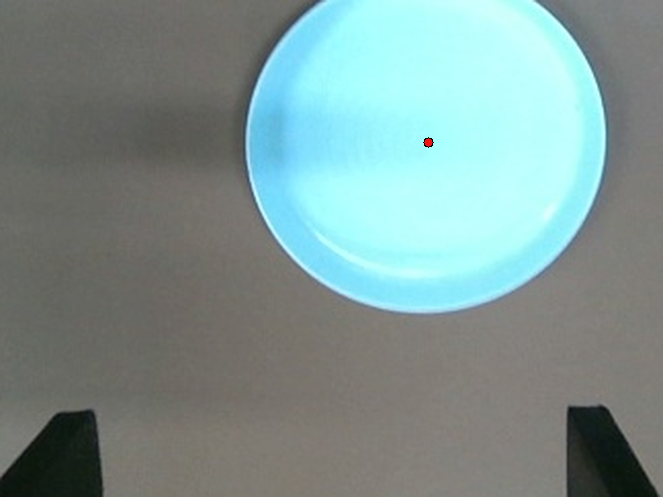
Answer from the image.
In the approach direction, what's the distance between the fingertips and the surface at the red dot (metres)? About 0.25m, forward only.
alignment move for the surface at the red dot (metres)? 0.04m to the right and 0.03m up should do it.
